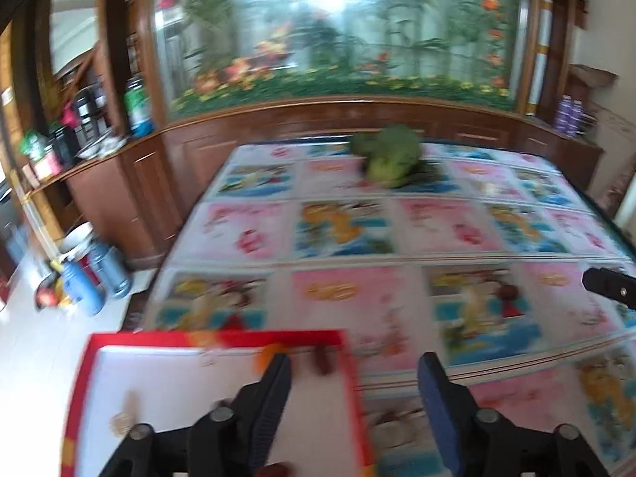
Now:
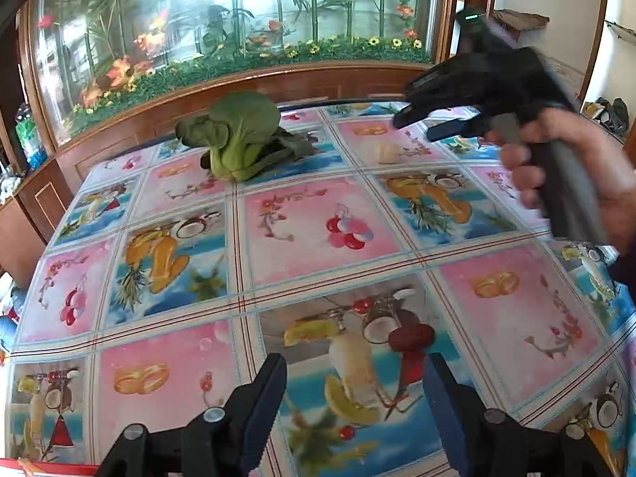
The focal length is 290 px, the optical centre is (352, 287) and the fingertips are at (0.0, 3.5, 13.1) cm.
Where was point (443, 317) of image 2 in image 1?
[524, 289]
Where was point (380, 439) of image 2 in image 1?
[490, 341]
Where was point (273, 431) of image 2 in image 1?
[432, 328]
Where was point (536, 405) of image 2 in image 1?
[574, 348]
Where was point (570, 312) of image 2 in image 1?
[600, 306]
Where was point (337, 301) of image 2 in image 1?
[465, 268]
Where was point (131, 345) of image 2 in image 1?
[321, 271]
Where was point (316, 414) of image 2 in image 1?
[457, 322]
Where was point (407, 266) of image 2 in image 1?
[503, 259]
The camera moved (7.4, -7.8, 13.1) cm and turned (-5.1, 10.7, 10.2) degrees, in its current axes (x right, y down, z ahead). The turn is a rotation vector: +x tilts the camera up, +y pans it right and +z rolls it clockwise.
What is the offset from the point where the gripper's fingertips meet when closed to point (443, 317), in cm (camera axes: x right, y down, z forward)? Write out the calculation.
Same point in image 1: (524, 289)
Lens distortion: too large to triangulate
Estimated depth ~ 20.0 cm
Right of the camera ~ 6.5 cm
Down from the camera ~ 2.1 cm
From the fingertips = (right, down, depth) - fingertips = (6.5, 2.1, 20.0) - (0.0, 3.5, 13.1) = (6.5, -1.4, 6.9) cm
Is that point where the fingertips would close? no
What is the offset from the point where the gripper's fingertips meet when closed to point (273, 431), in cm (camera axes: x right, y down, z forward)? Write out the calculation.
Same point in image 1: (432, 328)
Lens distortion: too large to triangulate
Estimated depth ~ 14.9 cm
Right of the camera ~ -4.6 cm
Down from the camera ~ 8.3 cm
From the fingertips = (right, down, depth) - fingertips = (-4.6, 8.3, 14.9) - (0.0, 3.5, 13.1) = (-4.6, 4.8, 1.8) cm
Is that point where the fingertips would close? no
